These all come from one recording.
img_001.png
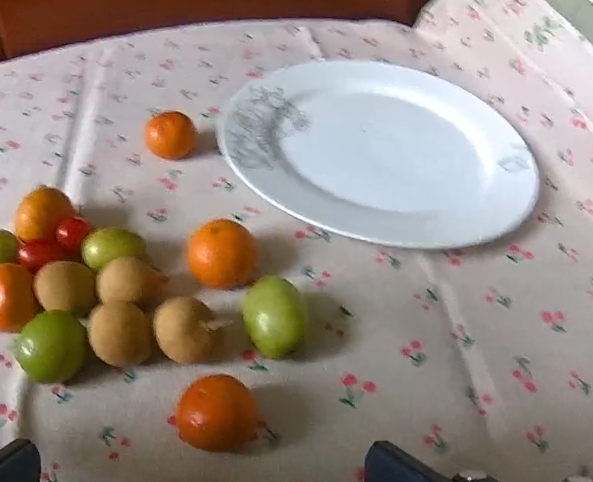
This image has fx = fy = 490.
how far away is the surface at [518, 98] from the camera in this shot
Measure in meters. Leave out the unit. 0.359
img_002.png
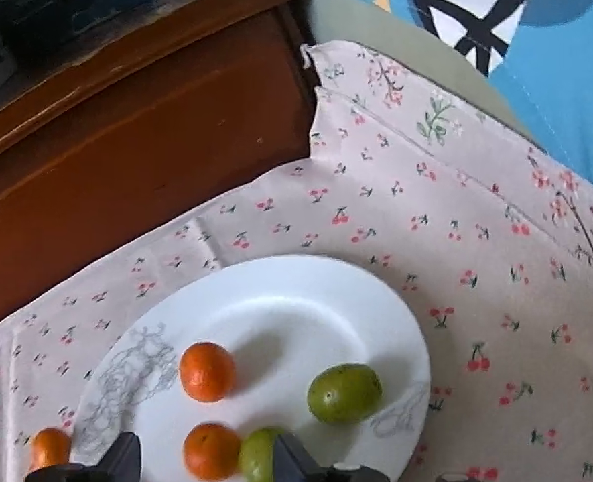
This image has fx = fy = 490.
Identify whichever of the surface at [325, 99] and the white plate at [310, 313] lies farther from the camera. surface at [325, 99]
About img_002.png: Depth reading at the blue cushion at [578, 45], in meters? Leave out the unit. 0.152
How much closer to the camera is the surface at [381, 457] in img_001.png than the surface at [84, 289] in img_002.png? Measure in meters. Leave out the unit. 0.267
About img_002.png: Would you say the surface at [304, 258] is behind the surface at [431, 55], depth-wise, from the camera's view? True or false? true
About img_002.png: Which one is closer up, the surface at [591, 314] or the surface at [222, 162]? surface at [591, 314]
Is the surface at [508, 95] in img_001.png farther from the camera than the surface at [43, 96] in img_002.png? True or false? true
